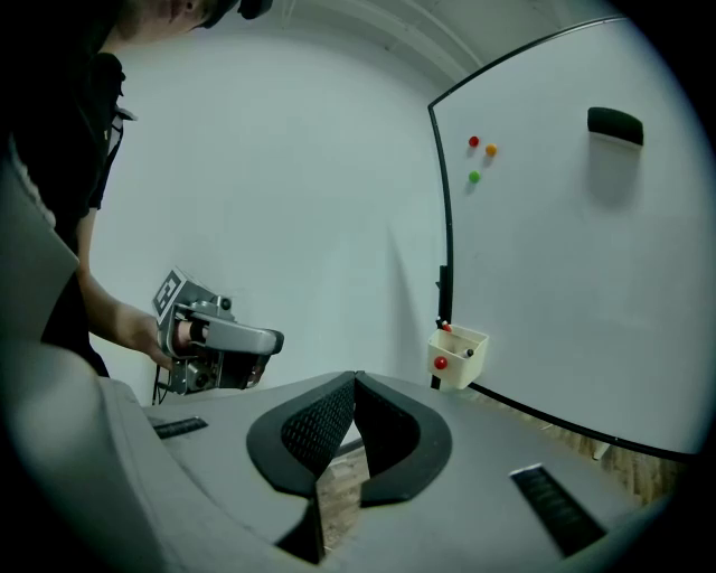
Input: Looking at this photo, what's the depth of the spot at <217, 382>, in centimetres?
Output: 16.2 centimetres, roughly.
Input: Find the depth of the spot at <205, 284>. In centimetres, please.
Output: Looks like 50.1 centimetres.
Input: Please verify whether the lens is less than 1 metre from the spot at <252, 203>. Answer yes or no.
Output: Yes
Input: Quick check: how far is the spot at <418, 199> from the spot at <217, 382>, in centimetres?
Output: I'd say 117.7 centimetres.
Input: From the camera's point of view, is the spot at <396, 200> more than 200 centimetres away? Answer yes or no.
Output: No
